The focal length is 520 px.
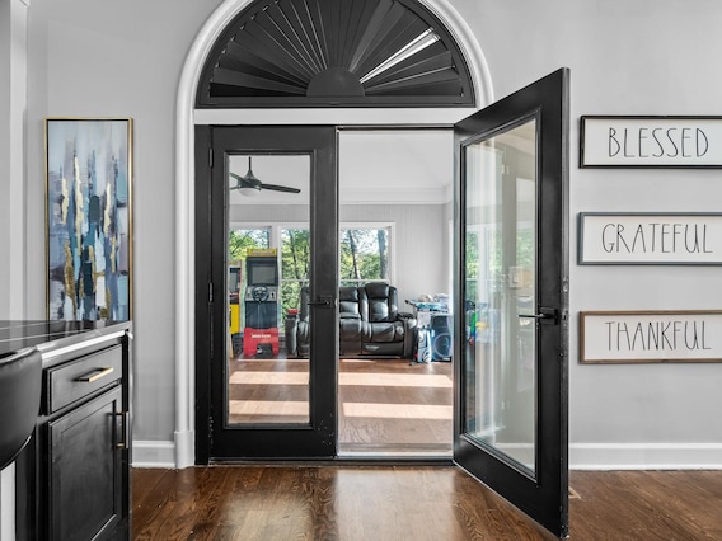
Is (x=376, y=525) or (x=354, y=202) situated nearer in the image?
(x=376, y=525)

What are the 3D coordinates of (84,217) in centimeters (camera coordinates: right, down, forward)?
(-153, -29, 287)

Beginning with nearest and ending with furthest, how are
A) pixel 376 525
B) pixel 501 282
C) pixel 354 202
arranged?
pixel 376 525 → pixel 501 282 → pixel 354 202

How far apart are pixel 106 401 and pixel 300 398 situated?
147 cm

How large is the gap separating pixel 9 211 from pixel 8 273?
0.33 metres

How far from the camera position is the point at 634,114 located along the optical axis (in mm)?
2925

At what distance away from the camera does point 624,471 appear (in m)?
2.90

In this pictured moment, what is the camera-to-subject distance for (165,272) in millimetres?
2931

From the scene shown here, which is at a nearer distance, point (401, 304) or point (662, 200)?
point (662, 200)

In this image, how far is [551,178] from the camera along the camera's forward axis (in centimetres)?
221

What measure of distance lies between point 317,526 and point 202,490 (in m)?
0.70

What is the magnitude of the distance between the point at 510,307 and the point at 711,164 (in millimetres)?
1473

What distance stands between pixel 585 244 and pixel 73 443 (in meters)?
2.61

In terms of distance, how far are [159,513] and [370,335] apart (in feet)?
14.8

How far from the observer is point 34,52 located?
113 inches

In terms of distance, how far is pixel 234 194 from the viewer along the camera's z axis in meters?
2.99

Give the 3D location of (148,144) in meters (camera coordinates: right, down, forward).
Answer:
(-1.20, -0.71, 2.92)

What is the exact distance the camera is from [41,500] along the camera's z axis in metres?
1.30

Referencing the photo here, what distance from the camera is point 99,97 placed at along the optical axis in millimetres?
2910

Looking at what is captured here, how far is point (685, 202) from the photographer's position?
9.66 ft

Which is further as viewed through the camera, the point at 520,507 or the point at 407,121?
the point at 407,121

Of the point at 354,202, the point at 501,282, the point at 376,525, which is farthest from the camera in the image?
the point at 354,202

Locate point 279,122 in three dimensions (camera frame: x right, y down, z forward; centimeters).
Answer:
(-47, -84, 295)
